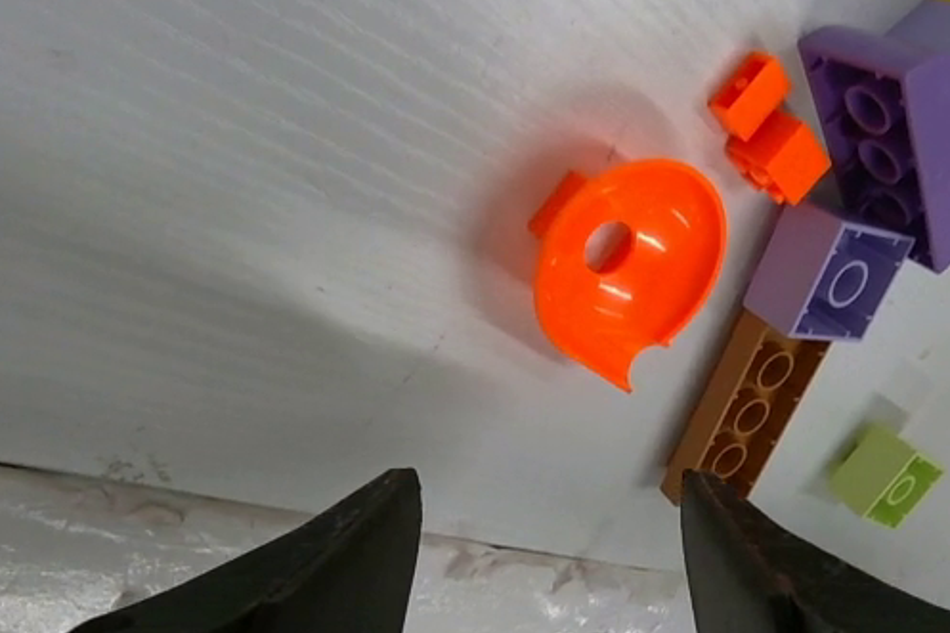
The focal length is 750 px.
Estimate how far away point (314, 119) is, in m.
0.129
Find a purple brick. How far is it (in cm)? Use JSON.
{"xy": [899, 106], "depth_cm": 16.3}
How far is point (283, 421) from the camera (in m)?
0.159
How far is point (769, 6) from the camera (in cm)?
16.2
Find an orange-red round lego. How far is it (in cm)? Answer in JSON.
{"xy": [622, 305], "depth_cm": 17.2}
